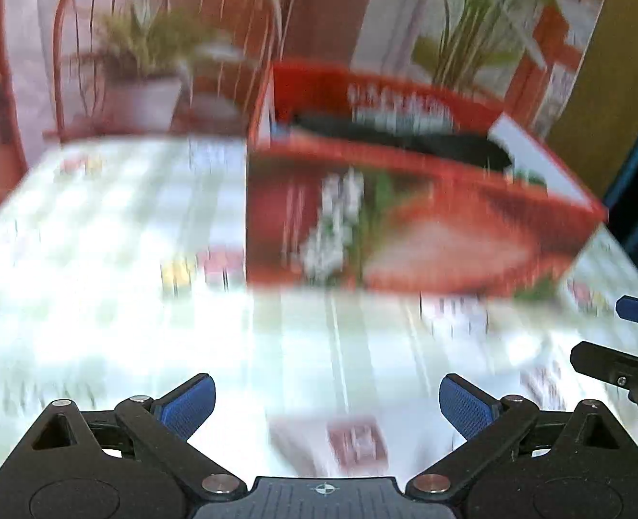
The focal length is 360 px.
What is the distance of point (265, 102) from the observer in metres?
0.26

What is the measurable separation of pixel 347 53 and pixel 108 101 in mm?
397

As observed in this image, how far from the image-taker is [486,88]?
532 mm

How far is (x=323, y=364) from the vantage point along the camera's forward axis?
0.808ft

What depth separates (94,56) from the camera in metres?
0.43

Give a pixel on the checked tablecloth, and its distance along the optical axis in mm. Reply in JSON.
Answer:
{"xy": [93, 256], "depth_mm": 281}

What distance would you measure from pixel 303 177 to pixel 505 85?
1.712 ft

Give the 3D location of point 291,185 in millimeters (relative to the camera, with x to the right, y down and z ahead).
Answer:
(-17, -46, 220)

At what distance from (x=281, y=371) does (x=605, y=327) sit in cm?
37.5

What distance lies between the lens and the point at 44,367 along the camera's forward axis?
0.20 metres

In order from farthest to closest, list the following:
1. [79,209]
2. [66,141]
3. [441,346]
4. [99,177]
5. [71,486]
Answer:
[66,141], [99,177], [79,209], [441,346], [71,486]

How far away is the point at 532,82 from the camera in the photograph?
49.6 centimetres

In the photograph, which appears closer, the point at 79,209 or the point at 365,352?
the point at 365,352

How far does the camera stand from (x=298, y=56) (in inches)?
19.03

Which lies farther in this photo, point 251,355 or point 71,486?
point 251,355

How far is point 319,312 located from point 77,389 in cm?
19.4

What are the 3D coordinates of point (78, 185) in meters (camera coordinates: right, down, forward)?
(-0.289, -0.096, 0.355)

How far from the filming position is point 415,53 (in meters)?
0.49

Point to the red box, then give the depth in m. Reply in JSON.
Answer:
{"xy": [405, 237], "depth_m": 0.254}
